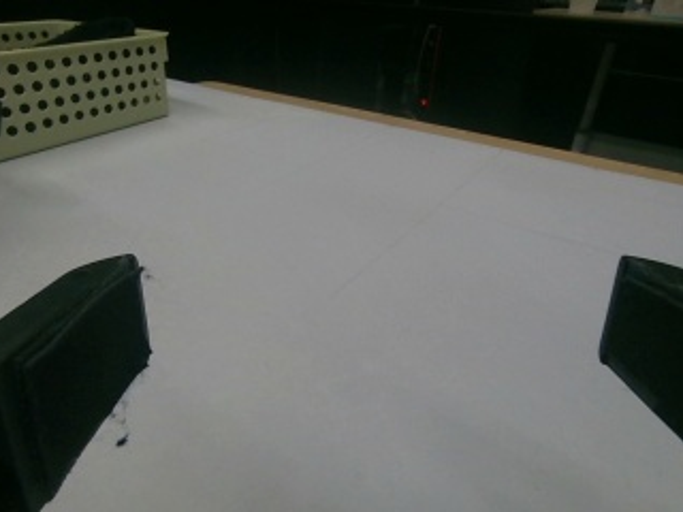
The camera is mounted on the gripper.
When point (521, 220) and point (568, 286) are compared by distance to the camera, the closer is point (568, 286).
Depth-wise, of point (331, 77) and point (327, 419), the nearer is point (327, 419).
Point (203, 457) sits 16 cm from the camera.
Along the camera's viewing axis, point (188, 237) is 28 cm out.
In camera coordinates, point (385, 214) has a depth of 31 cm.
Point (203, 457) lies at a distance from point (568, 286) of about 20 cm.
Point (385, 214) lies at a distance from point (327, 419) of about 17 cm.
